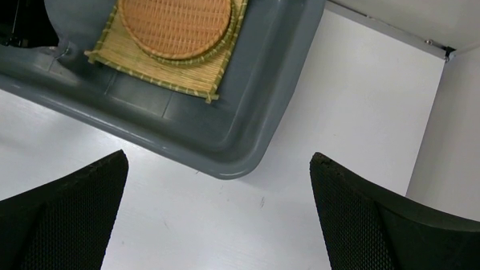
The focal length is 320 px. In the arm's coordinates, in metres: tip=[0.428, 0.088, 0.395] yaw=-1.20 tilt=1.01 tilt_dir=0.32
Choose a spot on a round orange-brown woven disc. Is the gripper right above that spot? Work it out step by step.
Round orange-brown woven disc: pixel (173, 3)
Spot straight below the gripper: (209, 160)
Gap right in the image ≈ -0.061 m
Gap up in the image ≈ 0.254 m
Image right, in the arm's axes = (cos(yaw), sin(yaw)) = (cos(-1.20), sin(-1.20)) = (0.362, -0.932)
Image up, in the arm's axes = (-sin(yaw), cos(yaw)) = (0.932, 0.362)
Move = gap right × image right + gap up × image up = -0.061 × (0.362, -0.932) + 0.254 × (0.932, 0.362) = (0.215, 0.149) m
Goal = tip + move = (0.428, 0.088) + (0.215, 0.149) = (0.643, 0.237) m
Distance to move = √(0.215² + 0.149²) = 0.262 m
Lined up (within 0.02 m)? 0.262 ≥ 0.02, so no
